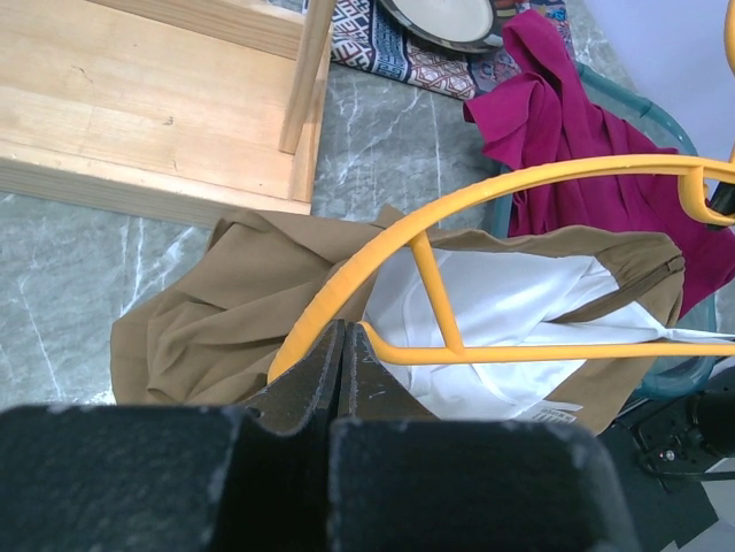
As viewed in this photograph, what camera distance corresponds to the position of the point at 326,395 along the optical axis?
3.40 inches

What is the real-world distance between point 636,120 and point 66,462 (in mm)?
667

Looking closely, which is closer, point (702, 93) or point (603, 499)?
point (603, 499)

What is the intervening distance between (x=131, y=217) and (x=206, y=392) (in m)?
0.175

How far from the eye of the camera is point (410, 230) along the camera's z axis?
150mm

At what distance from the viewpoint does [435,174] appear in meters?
0.506

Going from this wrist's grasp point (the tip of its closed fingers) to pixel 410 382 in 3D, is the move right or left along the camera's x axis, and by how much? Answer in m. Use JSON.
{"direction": "right", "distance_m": 0.038}

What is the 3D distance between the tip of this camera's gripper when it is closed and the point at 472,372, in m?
0.208

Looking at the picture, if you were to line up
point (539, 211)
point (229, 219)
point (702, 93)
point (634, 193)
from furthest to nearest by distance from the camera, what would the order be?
point (702, 93) → point (634, 193) → point (539, 211) → point (229, 219)

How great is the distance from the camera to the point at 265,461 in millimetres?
45

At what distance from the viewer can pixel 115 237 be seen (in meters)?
0.375

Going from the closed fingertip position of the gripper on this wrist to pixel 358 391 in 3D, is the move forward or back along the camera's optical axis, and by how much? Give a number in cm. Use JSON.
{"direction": "back", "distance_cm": 6.2}

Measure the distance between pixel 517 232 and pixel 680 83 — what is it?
48.0 centimetres

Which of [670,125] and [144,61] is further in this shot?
[670,125]

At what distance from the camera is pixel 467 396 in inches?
12.89

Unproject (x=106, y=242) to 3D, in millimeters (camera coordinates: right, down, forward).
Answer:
(-216, -31, 371)

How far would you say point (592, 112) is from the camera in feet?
1.638

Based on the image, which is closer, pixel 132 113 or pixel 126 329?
pixel 126 329

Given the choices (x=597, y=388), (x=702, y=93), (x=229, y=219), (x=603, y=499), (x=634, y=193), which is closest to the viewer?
(x=603, y=499)

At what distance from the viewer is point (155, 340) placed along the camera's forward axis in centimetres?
33.1

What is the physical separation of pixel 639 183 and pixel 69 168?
0.583 meters

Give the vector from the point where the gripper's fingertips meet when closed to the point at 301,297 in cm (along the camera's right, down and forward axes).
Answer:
(-4.2, -0.4, 18.7)

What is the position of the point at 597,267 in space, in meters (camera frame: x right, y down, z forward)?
(0.168, -0.008, 0.323)

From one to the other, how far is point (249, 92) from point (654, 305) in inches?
16.29

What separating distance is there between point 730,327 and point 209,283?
63.3 centimetres

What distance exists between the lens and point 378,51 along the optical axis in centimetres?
52.3

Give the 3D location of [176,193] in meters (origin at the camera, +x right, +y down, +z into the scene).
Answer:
(-0.149, -0.067, 0.352)
